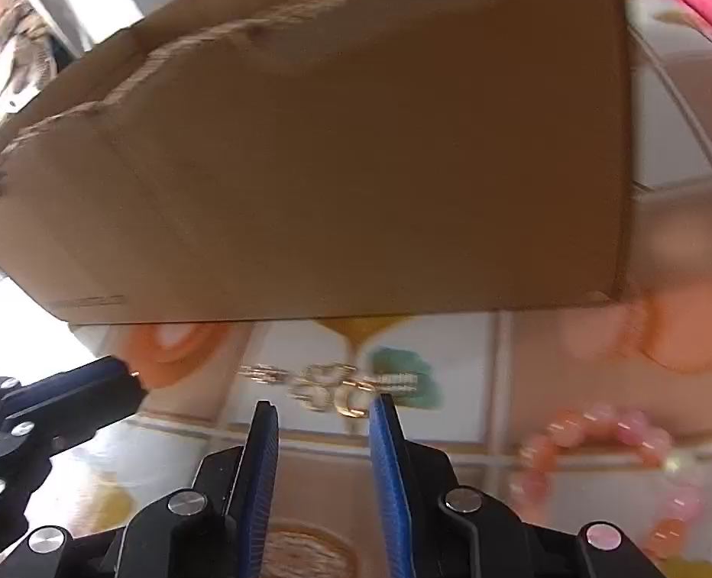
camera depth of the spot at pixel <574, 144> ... 3.8 inches
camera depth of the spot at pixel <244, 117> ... 4.3 inches
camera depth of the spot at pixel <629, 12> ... 2.8 inches
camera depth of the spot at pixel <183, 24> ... 11.8 inches
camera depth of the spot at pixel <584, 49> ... 3.1 inches
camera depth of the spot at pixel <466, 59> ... 3.4 inches
